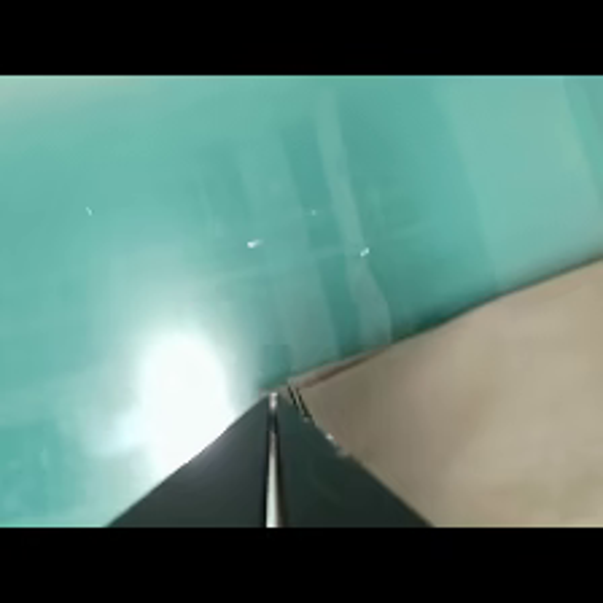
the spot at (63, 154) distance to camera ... 17.7 inches.
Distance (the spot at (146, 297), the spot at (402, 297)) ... 6.9 inches.
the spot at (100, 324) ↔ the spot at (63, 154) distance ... 4.8 inches.
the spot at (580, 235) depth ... 17.5 inches.
